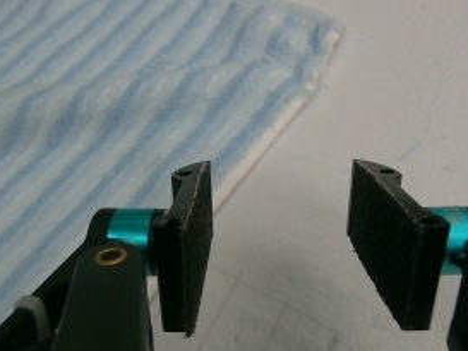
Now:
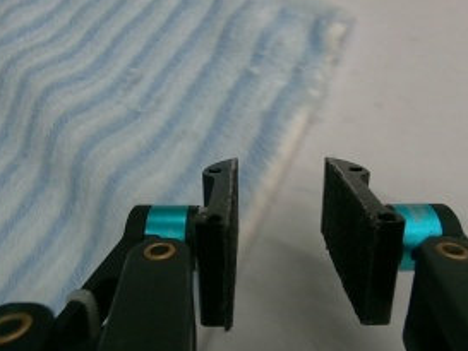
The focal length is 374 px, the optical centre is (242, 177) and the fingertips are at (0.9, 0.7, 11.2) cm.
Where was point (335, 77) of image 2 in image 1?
[328, 75]
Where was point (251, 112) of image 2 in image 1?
[258, 96]
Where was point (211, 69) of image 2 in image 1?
[229, 61]
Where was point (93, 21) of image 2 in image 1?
[123, 14]
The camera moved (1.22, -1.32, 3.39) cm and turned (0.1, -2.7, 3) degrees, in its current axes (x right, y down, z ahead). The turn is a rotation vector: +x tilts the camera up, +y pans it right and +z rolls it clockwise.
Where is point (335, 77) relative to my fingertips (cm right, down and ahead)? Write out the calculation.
Match in image 1: (328, 75)
Lens distortion: small
With the camera's turn undone = (328, 75) rotated by (-0.1, 2.7, -3) degrees = (341, 70)
Disparity in y = 70 - 77 = -7 px, too small to triangulate
Estimated depth ≈ 14.8 cm
Right of the camera = (x - centre x) · depth / focal length = (335 - 242) · 14.8 / 374 = 3.7 cm
Down from the camera = (y - centre y) · depth / focal length = (77 - 177) · 14.8 / 374 = -4.0 cm
From the fingertips = (right, down, depth) - fingertips = (3.7, -4.0, 14.8) - (0.9, 0.7, 11.2) = (2.8, -4.7, 3.6) cm
Would the fingertips close on that exact spot? no
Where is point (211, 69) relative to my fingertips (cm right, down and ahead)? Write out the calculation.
Match in image 1: (229, 61)
Lens distortion: small
With the camera's turn undone = (229, 61) rotated by (-0.1, 2.7, -3) degrees = (241, 62)
Disparity in x = 241 - 211 = 30 px
Pixels from centre = 241 - 242 = -1 px
Depth = (focal length · move right - pixels from centre · move ahead) / disparity = (374 · 1.22 - (-1) · 3.39) / 30 = (456.28 - (-3.39)) / 30 = 459.67 / 30 = 15.3 cm
Right of the camera = (x - centre x) · depth / focal length = (211 - 242) · 15.3 / 374 = -1.3 cm
Down from the camera = (y - centre y) · depth / focal length = (69 - 177) · 15.3 / 374 = -4.4 cm
From the fingertips = (right, down, depth) - fingertips = (-1.3, -4.4, 15.3) - (0.9, 0.7, 11.2) = (-2.2, -5.1, 4.1) cm
Would the fingertips close on that exact spot? no
